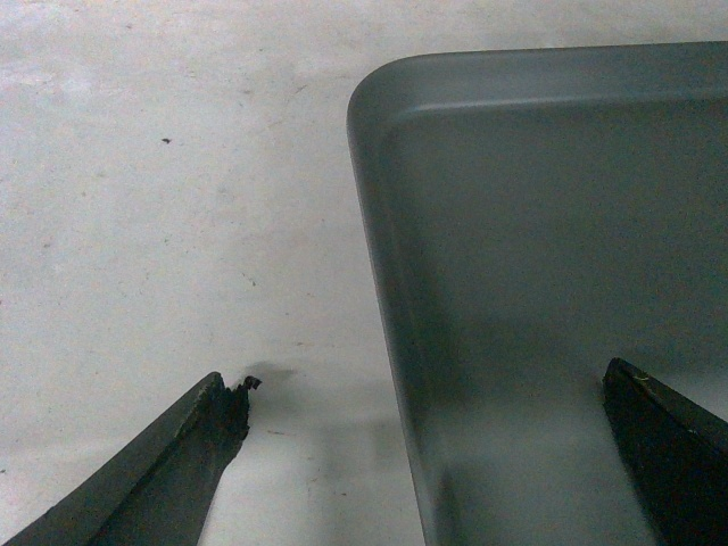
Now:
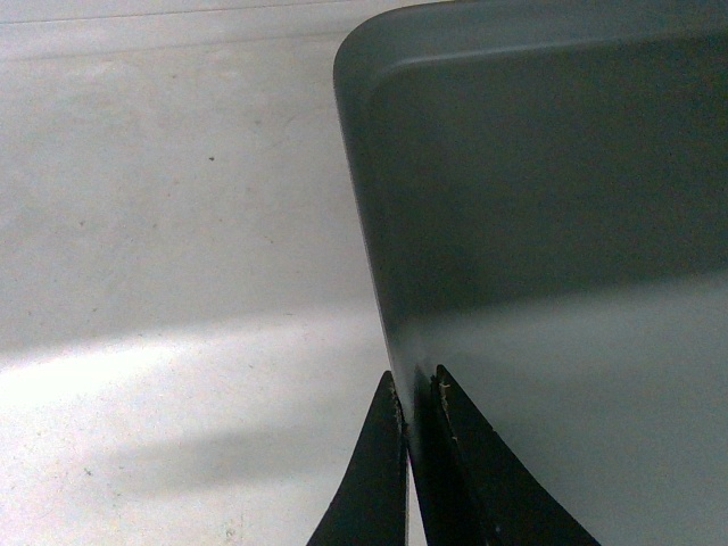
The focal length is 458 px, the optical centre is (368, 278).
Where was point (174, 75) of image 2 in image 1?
[129, 24]
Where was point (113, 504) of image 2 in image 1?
out of view
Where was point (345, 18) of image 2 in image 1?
out of view
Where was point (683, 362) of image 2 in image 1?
out of view
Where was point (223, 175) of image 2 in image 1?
[182, 167]
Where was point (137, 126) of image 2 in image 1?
[55, 89]
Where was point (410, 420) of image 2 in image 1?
on the gripper
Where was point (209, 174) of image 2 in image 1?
[159, 164]
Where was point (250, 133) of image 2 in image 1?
[234, 106]
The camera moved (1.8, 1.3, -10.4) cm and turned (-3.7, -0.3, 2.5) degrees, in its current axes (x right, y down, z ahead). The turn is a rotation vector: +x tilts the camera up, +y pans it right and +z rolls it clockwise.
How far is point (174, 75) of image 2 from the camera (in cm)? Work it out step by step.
In image 1: (129, 24)
Lens distortion: small
Corrected for the turn = (129, 24) rotated by (3.7, 0.3, -2.5) degrees = (111, -4)
Disparity in y = -4 − 75 = -79 px
Pixels from centre = -4 − 278 = -282 px
Depth = (focal length × move down − pixels from centre × move ahead) / disparity = (458 × 1.3 − (-282) × (-10.4)) / (-79) = (595.4 − 2932.8) / (-79) = -2337.4 / (-79) = 29.6 cm
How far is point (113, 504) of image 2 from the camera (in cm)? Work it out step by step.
In image 1: out of view, so can't triangulate
Estimated depth ≈ 16.7 cm
